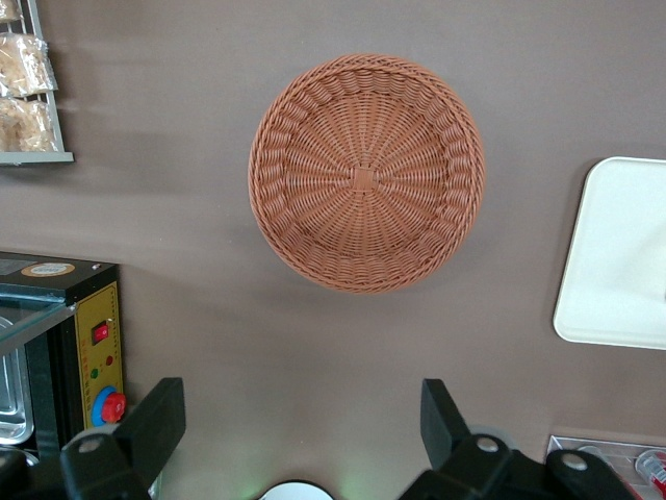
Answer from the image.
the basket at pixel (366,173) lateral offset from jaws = 0.06 meters to the right.
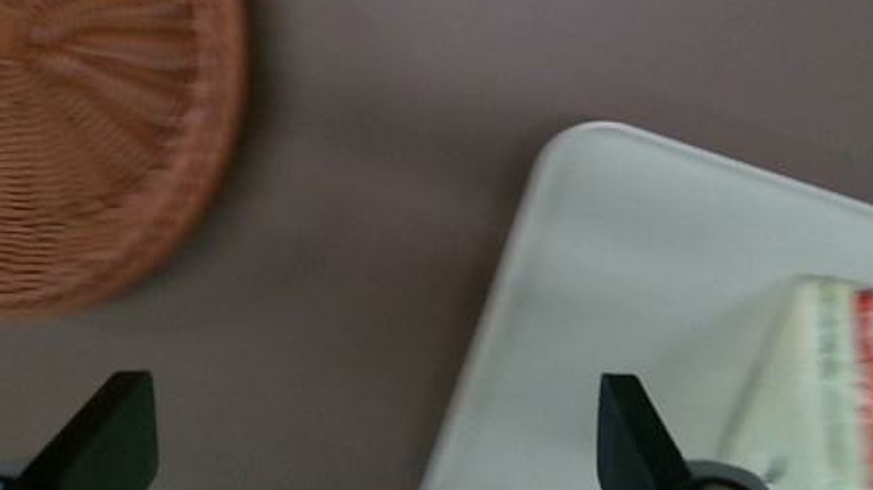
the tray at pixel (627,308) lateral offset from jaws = 0.11 meters to the right.
